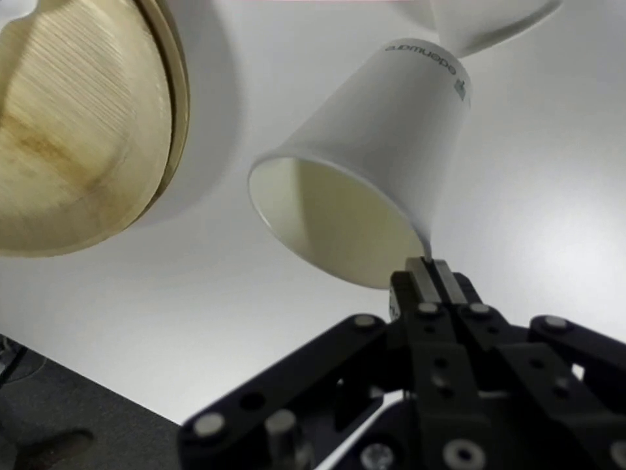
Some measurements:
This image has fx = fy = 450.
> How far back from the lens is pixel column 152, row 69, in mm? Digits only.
297
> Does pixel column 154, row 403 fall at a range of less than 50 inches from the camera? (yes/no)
yes
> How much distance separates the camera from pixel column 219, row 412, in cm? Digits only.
8.9
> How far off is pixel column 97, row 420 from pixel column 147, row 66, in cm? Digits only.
187.4
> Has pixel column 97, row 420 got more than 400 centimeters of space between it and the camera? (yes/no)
no
